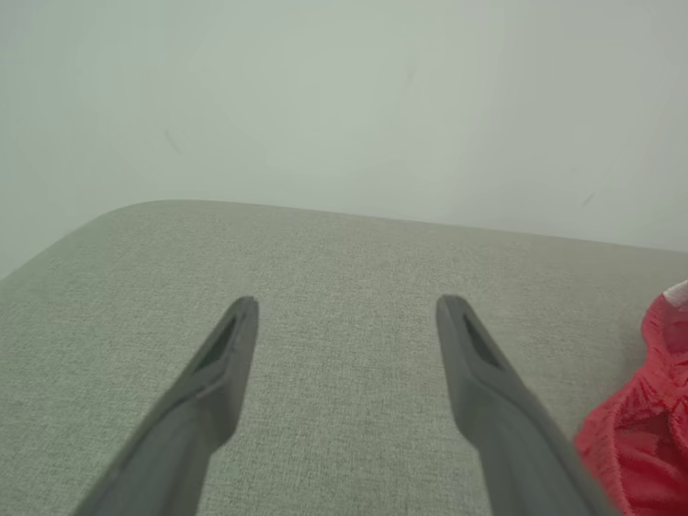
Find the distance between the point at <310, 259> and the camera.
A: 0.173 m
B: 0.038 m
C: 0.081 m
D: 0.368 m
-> D: 0.368 m
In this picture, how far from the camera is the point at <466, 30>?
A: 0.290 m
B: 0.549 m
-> B: 0.549 m
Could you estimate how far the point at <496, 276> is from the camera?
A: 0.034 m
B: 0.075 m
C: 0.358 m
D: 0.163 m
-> C: 0.358 m
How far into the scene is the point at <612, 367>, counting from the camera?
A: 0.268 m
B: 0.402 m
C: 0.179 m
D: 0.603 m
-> A: 0.268 m
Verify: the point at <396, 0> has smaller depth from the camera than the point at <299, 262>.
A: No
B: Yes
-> A: No
